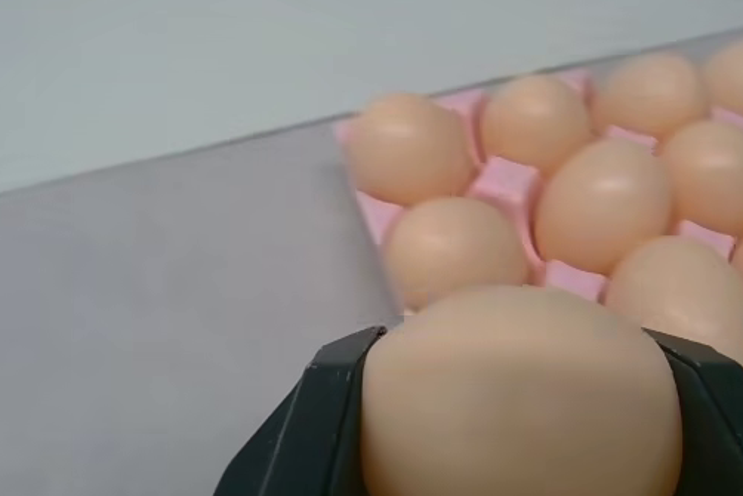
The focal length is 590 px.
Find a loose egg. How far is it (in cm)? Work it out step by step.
Location: (521, 424)
Opposite edges: (363, 424), (680, 424)
Apparent span = 680 − 363 = 317 px
Physical span ≈ 4.2 cm
Distance = focal length × physical span ÷ apparent span = 590 × 4.2 ÷ 317 = 7.8 cm
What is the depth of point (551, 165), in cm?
19.5
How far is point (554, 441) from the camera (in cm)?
7.2
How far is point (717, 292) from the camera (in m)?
0.157
